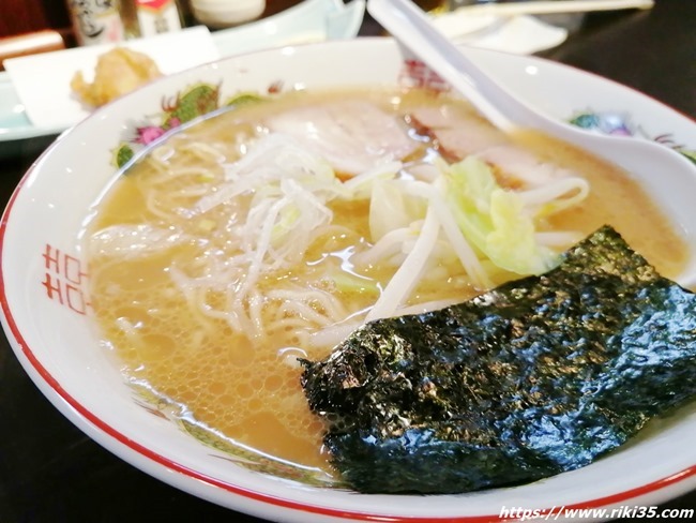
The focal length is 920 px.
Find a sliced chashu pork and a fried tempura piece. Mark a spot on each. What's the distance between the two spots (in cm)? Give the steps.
Sliced chashu pork: at (483, 144), depth: about 36.8 cm
Fried tempura piece: at (115, 76), depth: about 39.9 cm
Difference in the image plane: about 15.9 cm
Depth difference = 39.9 - 36.8 = 3.1 cm
Distance = sqrt(difference in the image plane^2 + depth difference^2) = sqrt(15.9^2 + 3.1^2) = 16.2 cm
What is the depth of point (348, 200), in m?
0.336
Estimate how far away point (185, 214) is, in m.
0.334
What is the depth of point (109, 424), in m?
0.238
